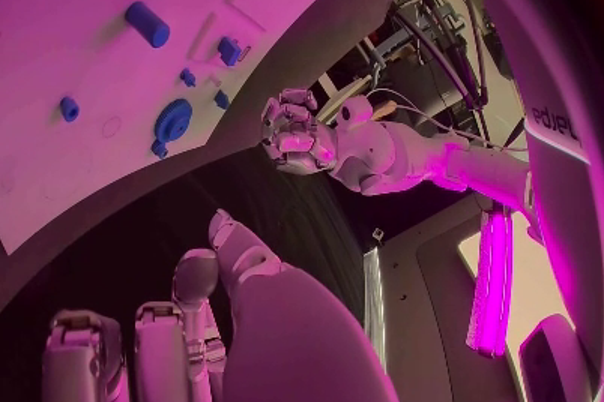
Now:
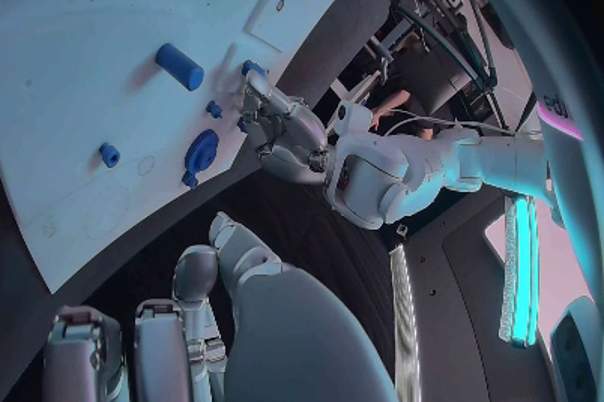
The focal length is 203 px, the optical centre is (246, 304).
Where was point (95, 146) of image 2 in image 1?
[57, 99]
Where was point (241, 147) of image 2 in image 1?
[217, 124]
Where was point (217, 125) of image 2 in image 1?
[190, 95]
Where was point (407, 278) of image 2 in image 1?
[380, 281]
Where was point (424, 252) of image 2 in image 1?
[397, 258]
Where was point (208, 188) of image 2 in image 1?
[179, 161]
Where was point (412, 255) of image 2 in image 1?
[385, 260]
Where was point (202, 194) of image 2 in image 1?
[172, 167]
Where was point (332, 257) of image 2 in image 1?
[306, 251]
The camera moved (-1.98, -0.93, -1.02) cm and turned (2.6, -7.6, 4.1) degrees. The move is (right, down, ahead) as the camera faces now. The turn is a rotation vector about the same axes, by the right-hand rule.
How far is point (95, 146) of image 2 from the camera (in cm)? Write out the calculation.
Same point in image 1: (57, 99)
Lens distortion: too large to triangulate
Depth by eye ≈ 10.9 cm
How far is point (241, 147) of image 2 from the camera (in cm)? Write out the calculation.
Same point in image 1: (217, 124)
Lens distortion: too large to triangulate
Depth by eye ≈ 38.3 cm
